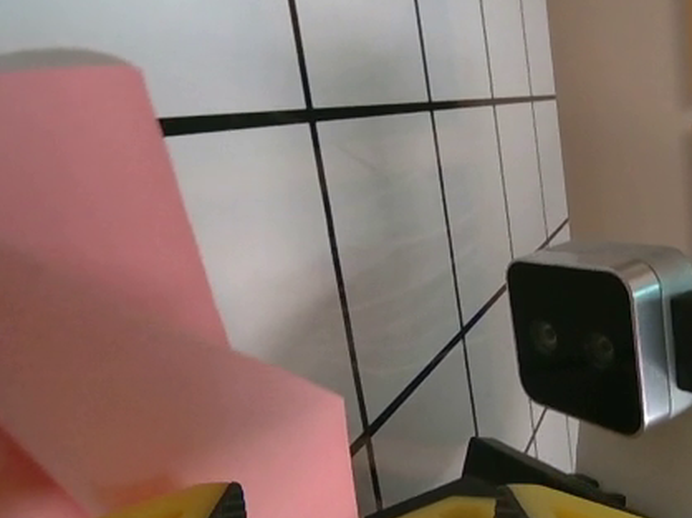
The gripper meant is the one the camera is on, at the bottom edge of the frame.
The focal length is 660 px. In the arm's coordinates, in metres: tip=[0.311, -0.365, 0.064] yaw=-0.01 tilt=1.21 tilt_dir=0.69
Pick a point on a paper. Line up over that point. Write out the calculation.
Paper: pixel (50, 255)
Spot straight below the gripper: (103, 489)
Error right in the image ~ -0.016 m
Error up in the image ~ 0.040 m
Image right, in the arm's axes = (cos(yaw), sin(yaw)) = (cos(-0.01), sin(-0.01)) = (1.000, -0.010)
Image up, in the arm's axes = (-sin(yaw), cos(yaw)) = (0.010, 1.000)
Move = error right * image right + error up * image up = -0.016 * (1.000, -0.010) + 0.040 * (0.010, 1.000) = (-0.016, 0.040) m
Goal = tip + move = (0.311, -0.365) + (-0.016, 0.040) = (0.295, -0.325) m
Distance to move = sqrt((-0.016)**2 + 0.040**2) = 0.043 m
Lined up already (within 0.02 m)? 0.043 >= 0.02, so no
